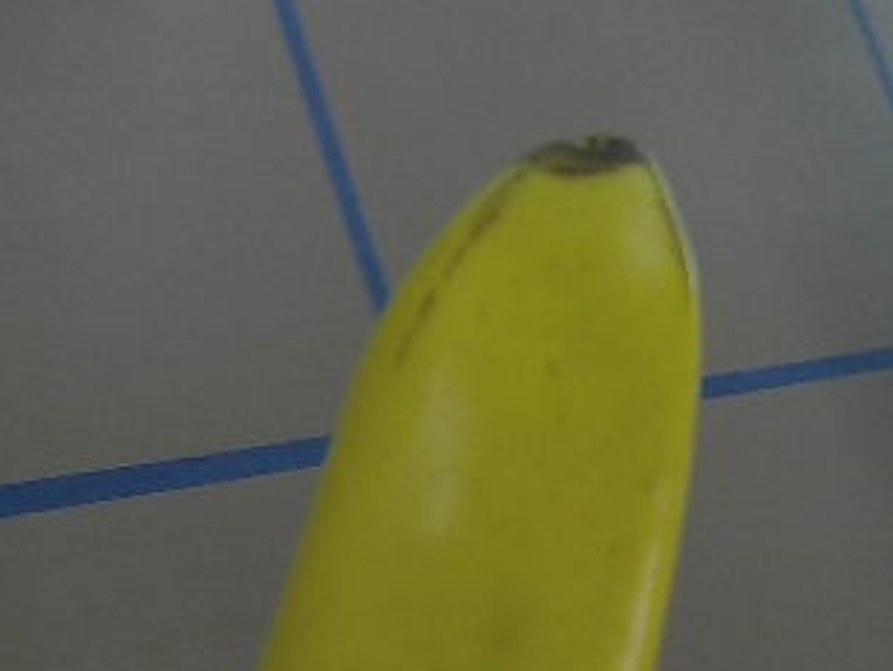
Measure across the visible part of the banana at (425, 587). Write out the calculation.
Physical size ~ 3.7 cm
Opposite edges: (298, 564), (661, 630)
Size in pixels = sqrt((661 - 298)**2 + (630 - 564)**2) = 369 px
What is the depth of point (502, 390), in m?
0.135
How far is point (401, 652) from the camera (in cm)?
12.6
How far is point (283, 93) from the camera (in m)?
0.522
